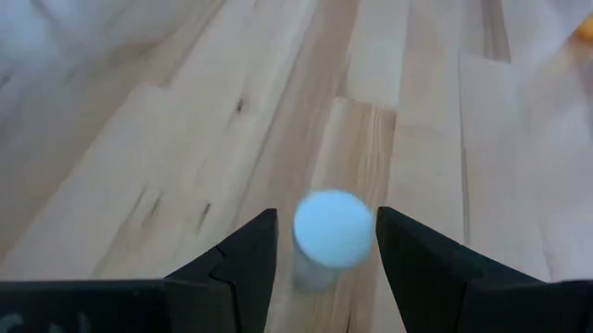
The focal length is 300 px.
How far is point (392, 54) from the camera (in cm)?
23.3
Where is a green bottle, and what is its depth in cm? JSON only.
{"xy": [331, 234], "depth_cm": 9.0}
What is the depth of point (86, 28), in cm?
22.7
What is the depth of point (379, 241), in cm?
10.4
